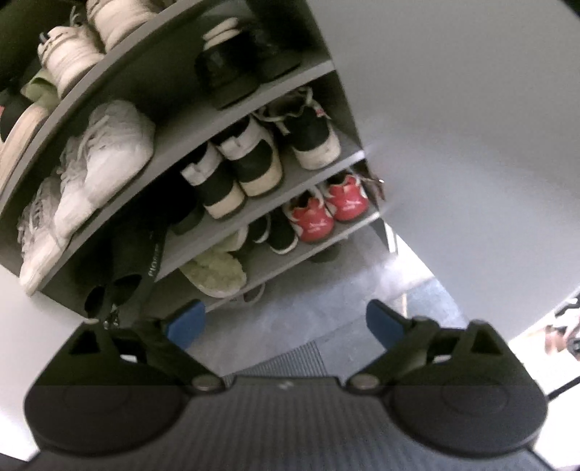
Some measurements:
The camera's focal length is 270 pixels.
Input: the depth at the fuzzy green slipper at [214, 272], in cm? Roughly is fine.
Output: 57 centimeters
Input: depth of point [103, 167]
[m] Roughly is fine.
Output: 0.32 meters
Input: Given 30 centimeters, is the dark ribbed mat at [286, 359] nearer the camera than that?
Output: no
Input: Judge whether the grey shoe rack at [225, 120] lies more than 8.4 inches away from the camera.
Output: yes
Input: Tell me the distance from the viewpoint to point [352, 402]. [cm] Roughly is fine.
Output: 5 centimeters
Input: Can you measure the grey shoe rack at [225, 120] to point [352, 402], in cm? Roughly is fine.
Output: 38 centimeters
